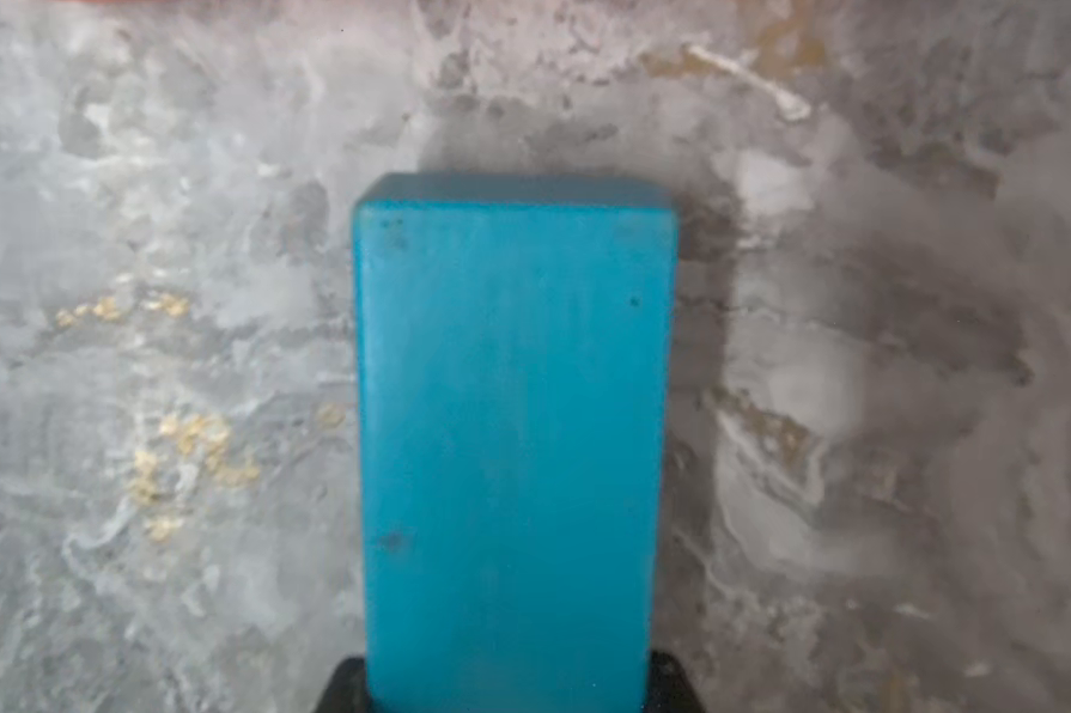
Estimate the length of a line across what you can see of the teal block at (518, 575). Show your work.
Physical size ~ 2.8 cm
Endpoints: (365, 575), (651, 575)
Size in pixels = 651 - 365 = 286 px
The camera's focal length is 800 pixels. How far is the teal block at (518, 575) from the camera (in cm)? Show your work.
Depth = focal length * physical size / size in pixels = 800 * 2.8 / 286 = 7.8 cm
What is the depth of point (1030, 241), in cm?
9.2
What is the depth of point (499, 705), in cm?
8.2
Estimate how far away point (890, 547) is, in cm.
9.9
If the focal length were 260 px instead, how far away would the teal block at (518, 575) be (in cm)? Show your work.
Depth = focal length * physical size / size in pixels = 260 * 2.8 / 286 = 2.5 cm
